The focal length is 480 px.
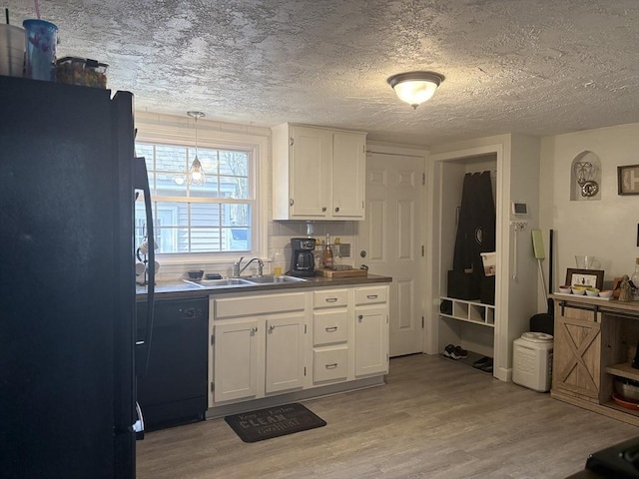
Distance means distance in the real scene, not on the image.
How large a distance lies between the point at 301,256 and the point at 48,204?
2.95m

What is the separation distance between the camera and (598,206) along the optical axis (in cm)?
410

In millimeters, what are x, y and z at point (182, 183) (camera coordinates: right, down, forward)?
(-1102, -453, 3863)

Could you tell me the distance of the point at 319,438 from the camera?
310 cm

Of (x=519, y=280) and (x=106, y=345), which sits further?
(x=519, y=280)

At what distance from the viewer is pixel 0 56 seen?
1283 millimetres

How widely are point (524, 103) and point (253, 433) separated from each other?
9.30 ft

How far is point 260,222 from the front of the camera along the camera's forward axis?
417cm

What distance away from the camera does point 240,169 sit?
4137 mm

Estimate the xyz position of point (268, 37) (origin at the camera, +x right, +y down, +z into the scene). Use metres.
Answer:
(-0.22, -0.88, 2.11)

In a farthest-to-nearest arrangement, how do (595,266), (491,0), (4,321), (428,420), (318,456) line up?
(595,266), (428,420), (318,456), (491,0), (4,321)

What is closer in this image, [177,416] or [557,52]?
[557,52]

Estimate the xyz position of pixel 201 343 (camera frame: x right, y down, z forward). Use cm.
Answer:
(-81, 71, 328)

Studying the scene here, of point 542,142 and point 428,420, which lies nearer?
point 428,420

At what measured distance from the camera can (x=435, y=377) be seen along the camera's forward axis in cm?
436

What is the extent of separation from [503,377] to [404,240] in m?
1.62

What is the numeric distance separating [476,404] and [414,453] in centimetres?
103

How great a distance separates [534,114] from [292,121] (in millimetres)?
1823

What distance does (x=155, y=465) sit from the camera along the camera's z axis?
8.98 feet

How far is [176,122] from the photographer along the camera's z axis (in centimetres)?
376

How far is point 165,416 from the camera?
319 cm

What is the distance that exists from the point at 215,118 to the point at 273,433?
7.74ft

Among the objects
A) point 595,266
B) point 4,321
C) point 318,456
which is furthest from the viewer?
point 595,266
